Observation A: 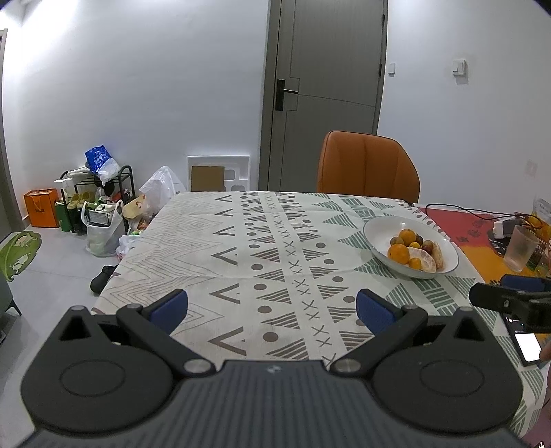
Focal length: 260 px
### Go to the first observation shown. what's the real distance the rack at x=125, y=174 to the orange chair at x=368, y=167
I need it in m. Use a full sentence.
The direct distance between the rack at x=125, y=174 and the orange chair at x=368, y=167 works out to 1.70 meters.

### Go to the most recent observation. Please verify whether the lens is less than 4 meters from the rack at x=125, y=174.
Yes.

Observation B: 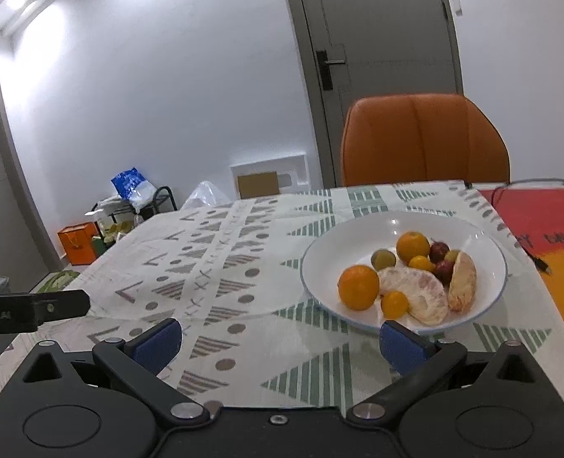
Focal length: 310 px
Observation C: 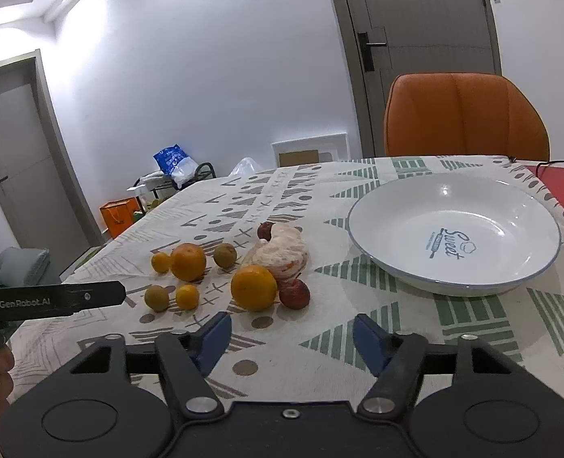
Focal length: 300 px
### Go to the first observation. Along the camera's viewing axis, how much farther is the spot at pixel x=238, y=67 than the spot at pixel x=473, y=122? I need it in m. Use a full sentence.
The distance from the camera to the spot at pixel x=238, y=67 exceeds that to the spot at pixel x=473, y=122 by 0.66 meters.

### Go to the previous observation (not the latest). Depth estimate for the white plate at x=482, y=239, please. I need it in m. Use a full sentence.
Measured from the camera, the white plate at x=482, y=239 is 0.29 meters away.

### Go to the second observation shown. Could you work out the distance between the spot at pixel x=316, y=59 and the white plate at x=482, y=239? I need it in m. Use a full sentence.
Going straight from the spot at pixel x=316, y=59 to the white plate at x=482, y=239 covers 1.56 meters.

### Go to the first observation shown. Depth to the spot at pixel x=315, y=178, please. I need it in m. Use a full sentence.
By my estimate, the spot at pixel x=315, y=178 is 1.97 meters from the camera.

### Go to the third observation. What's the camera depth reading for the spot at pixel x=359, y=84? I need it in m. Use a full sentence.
Looking through the camera, the spot at pixel x=359, y=84 is about 1.53 meters away.

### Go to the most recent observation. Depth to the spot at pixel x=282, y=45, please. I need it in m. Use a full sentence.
Looking through the camera, the spot at pixel x=282, y=45 is about 1.53 meters away.

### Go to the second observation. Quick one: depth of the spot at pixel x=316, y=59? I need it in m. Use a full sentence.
By my estimate, the spot at pixel x=316, y=59 is 1.53 meters from the camera.

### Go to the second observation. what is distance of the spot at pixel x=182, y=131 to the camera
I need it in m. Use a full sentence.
Measured from the camera, the spot at pixel x=182, y=131 is 1.83 meters away.

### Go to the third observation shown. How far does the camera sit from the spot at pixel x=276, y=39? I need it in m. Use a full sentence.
The photo places the spot at pixel x=276, y=39 at a depth of 1.52 meters.

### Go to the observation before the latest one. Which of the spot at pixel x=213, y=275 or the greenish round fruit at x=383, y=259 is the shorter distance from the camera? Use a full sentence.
Of the spot at pixel x=213, y=275 and the greenish round fruit at x=383, y=259, the camera is closer to the greenish round fruit at x=383, y=259.

